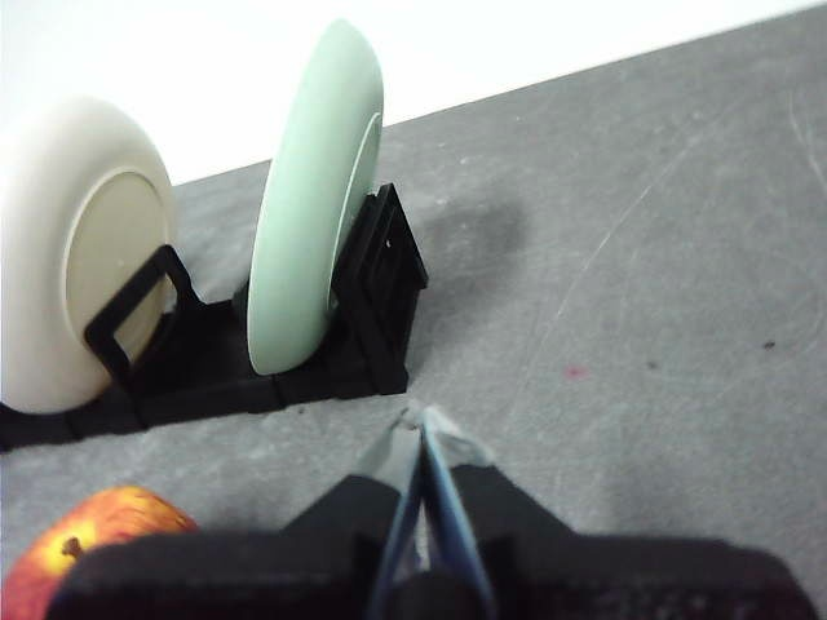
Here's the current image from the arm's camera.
State the distance between the gripper fingertips and the green plate at (x=319, y=180). [inches] Answer in JSON.
=> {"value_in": 5.9}
Which direction and how far sideways to align the fingertips with the apple in inches? Answer in JSON. Count left as positive.
=> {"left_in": 4.5}
gripper pushed 4 in where it points... still short of the apple? Answer in JSON.
=> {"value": false}
